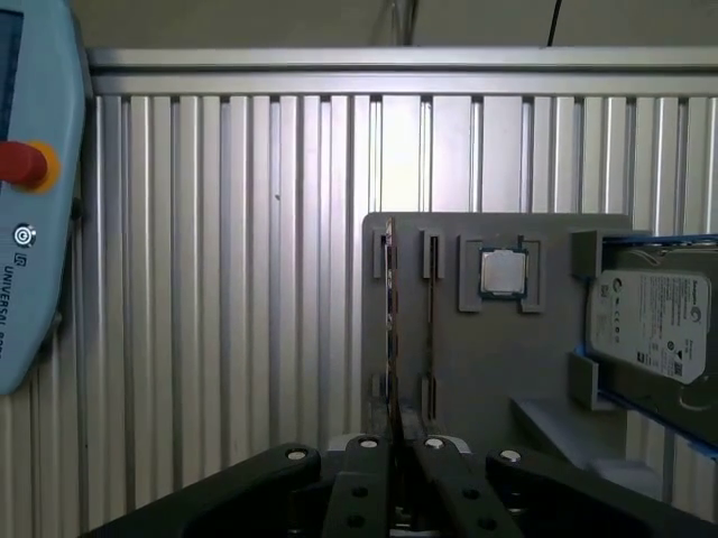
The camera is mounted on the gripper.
Query: Let me check the distance from the light-blue teach pendant near (28,224) to the grey fixture near (494,359). Roughly is fine.
Result: 36 cm
Query: How wide is the small processor chip near (502,272) from the gripper's point of view? Roughly is fine.
Result: 3 cm
